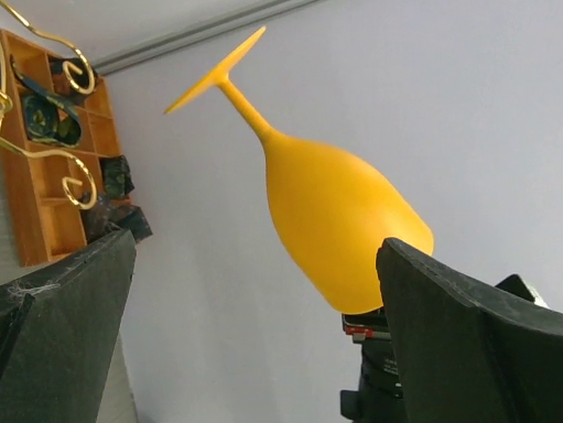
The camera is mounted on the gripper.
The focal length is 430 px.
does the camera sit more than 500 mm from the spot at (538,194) Yes
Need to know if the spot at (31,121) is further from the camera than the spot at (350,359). No
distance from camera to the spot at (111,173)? About 760 mm.
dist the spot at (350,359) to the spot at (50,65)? They're about 716 mm apart.
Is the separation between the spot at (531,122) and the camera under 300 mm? No
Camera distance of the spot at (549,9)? The camera is 729 mm from the spot at (549,9).
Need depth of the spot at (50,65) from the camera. Around 680 mm.
